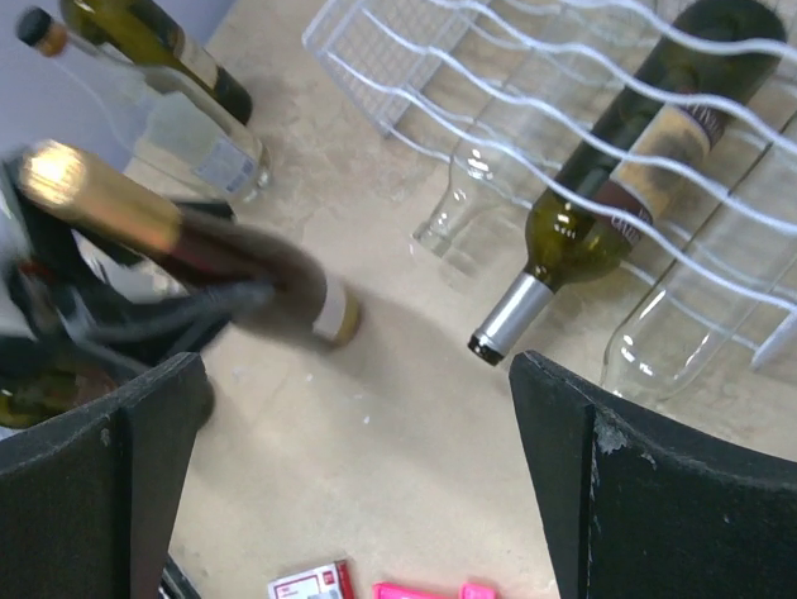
Camera view: the dark gold-foiled bottle located at (233, 264) left or right of the gripper?
=> left
how far do the fingers have to go forward to get to the dark green wine bottle located at (625, 181)
I need it in cm. Number only.
=> 20.4
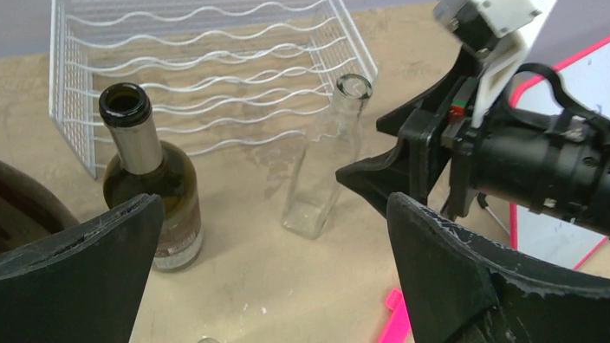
Camera view: the dark green bottle located at (150, 178) left or right of the gripper?
=> left
how far do the fingers have to go forward to get to the dark green bottle located at (150, 178)
I need it in cm. Number only.
=> 8.0
